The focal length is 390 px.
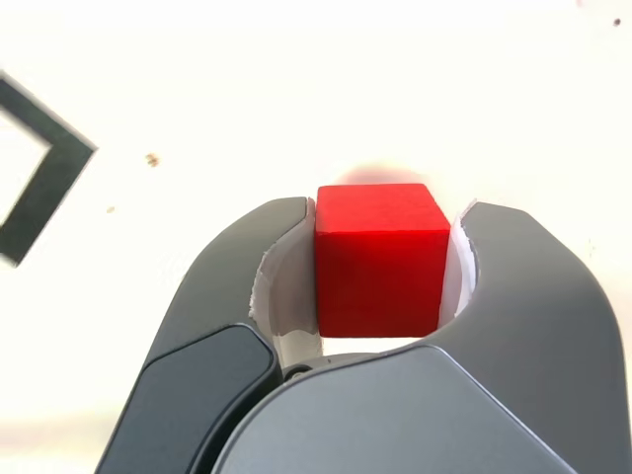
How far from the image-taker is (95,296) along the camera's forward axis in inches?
8.88

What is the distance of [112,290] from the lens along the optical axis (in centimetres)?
22.3

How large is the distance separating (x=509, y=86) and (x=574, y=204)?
0.068 m

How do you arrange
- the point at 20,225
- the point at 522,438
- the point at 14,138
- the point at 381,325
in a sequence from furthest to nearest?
the point at 20,225 > the point at 14,138 > the point at 381,325 > the point at 522,438

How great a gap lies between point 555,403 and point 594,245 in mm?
178

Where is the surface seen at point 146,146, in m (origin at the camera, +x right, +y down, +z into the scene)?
(-0.080, -0.043, 0.184)

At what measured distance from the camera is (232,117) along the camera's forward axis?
17.5cm

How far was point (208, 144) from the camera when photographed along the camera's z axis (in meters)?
0.182

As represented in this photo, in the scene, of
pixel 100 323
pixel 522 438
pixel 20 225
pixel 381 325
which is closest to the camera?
pixel 522 438

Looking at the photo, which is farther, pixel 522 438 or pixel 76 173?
pixel 76 173

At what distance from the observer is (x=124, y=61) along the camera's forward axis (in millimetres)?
167

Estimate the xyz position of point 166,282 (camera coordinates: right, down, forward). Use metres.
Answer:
(-0.083, 0.026, 0.218)

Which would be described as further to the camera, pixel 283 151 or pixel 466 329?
pixel 283 151

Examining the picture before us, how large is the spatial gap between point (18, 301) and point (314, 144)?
0.204m

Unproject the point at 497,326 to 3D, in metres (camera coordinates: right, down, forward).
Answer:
(0.031, 0.015, 0.065)

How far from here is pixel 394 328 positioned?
0.117m

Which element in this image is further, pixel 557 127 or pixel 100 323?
pixel 100 323

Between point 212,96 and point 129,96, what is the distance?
0.038m

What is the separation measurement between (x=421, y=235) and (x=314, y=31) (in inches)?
4.12

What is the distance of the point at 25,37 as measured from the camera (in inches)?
6.52

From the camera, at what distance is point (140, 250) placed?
0.688 ft

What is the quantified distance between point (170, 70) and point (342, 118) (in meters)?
0.078

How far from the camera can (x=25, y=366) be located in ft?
0.840
